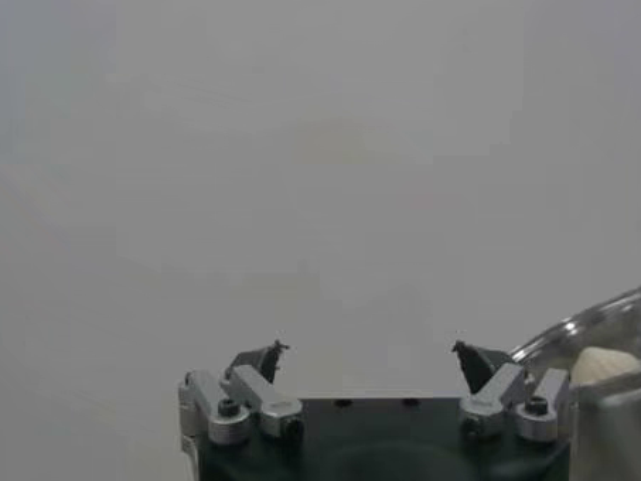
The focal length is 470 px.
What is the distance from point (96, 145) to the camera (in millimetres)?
740

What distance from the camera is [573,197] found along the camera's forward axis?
2.578 ft

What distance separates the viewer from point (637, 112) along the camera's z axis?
0.839 meters

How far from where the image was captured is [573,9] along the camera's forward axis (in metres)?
0.878

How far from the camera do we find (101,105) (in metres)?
0.752

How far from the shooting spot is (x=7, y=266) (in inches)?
27.66

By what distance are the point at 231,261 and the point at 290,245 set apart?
9.4cm

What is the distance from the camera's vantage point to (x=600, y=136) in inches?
32.27

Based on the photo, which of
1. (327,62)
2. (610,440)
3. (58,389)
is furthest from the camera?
(327,62)

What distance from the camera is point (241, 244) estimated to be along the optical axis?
726 millimetres

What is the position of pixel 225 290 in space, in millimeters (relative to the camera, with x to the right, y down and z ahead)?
(-143, 76, 712)

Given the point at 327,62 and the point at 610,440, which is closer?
the point at 610,440

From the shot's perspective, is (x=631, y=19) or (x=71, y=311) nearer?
(x=71, y=311)

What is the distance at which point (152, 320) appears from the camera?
2.297 feet

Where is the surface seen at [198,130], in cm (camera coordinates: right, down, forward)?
(-19.4, -17.5, 75.5)

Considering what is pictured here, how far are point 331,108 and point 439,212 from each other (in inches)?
9.84

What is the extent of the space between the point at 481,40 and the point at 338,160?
36.2 centimetres

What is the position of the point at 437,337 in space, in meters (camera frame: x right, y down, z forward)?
(0.183, 0.150, 0.714)

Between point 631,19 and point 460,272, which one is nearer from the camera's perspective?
point 460,272

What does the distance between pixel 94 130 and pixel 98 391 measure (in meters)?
0.394

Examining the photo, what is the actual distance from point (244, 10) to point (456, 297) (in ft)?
1.974

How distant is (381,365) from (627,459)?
0.444 metres

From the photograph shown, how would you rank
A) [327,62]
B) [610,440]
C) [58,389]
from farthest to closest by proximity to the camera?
[327,62], [58,389], [610,440]
